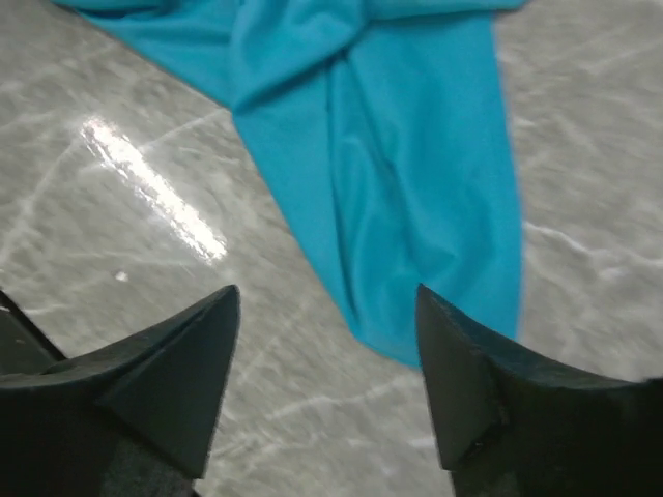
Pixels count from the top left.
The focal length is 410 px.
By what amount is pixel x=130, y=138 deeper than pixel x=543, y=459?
0.237 metres
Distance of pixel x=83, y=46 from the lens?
0.296 metres
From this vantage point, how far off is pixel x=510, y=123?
0.284 metres
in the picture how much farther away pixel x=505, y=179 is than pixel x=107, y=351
0.192 metres
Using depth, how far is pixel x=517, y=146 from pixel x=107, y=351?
0.279 metres
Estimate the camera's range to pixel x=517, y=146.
0.284 metres
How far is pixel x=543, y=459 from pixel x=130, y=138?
0.319 metres
